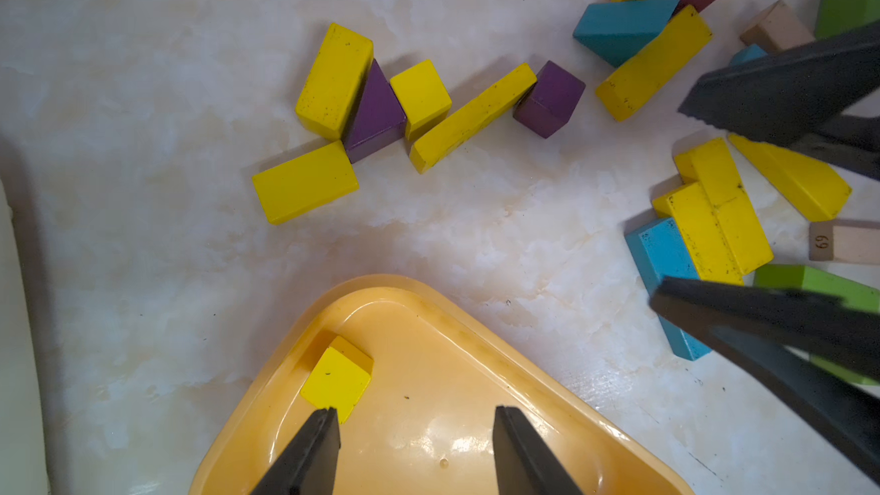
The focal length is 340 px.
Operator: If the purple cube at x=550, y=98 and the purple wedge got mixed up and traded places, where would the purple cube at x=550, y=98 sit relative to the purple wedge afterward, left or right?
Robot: left
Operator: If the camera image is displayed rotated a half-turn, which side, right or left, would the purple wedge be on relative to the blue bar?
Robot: right
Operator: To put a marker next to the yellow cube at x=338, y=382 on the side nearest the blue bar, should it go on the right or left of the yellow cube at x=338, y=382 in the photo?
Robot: right
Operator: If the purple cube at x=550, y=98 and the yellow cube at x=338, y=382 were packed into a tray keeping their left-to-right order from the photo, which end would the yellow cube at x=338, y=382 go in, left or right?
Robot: left
